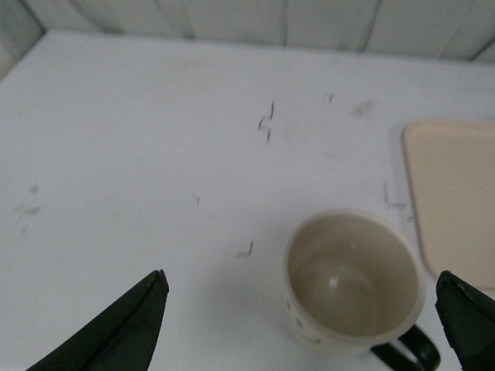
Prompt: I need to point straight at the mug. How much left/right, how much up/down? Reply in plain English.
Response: 2.7 inches to the right and 5.1 inches down to line up with the mug.

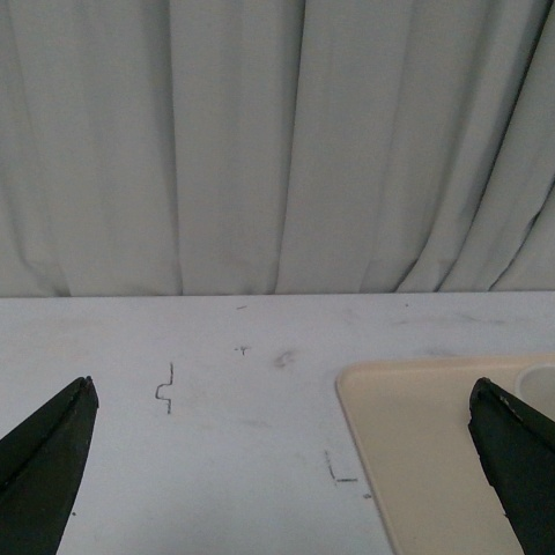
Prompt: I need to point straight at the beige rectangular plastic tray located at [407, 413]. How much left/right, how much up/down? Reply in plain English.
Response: 6.1 inches to the right and 9.8 inches down to line up with the beige rectangular plastic tray.

